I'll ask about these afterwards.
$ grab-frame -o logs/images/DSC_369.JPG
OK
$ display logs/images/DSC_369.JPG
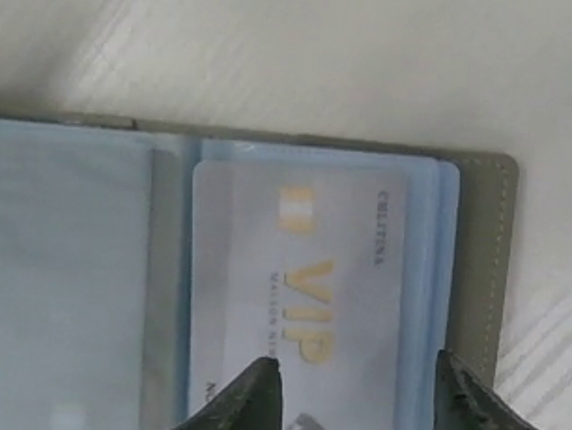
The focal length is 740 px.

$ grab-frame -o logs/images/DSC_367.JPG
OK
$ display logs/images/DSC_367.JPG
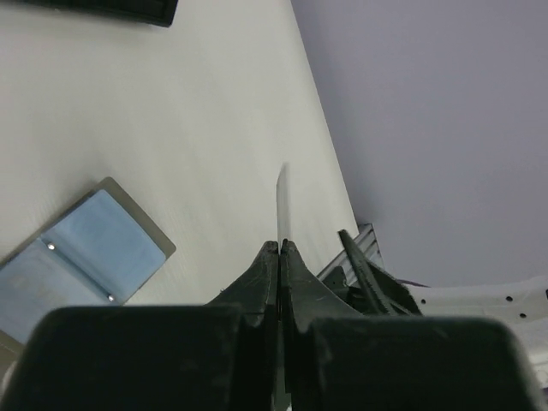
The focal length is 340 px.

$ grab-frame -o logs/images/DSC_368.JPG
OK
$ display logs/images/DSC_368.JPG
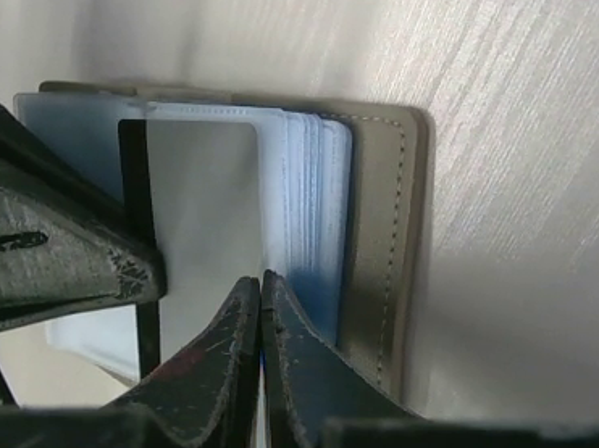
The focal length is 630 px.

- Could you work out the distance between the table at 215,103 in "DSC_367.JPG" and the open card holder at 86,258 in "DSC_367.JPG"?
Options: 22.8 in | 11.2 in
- 11.2 in
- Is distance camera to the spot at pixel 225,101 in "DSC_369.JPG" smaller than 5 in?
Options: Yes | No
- No
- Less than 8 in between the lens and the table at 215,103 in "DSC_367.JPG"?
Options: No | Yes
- No
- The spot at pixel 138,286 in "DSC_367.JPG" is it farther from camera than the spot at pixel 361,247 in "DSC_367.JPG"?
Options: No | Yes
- No
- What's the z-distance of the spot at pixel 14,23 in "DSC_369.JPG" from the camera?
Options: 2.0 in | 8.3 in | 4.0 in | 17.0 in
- 8.3 in
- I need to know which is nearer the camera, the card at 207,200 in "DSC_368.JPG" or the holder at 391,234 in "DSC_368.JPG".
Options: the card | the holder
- the holder
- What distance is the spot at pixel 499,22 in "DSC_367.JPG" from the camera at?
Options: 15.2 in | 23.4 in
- 23.4 in
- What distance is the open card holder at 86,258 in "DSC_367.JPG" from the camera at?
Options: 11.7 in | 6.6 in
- 11.7 in
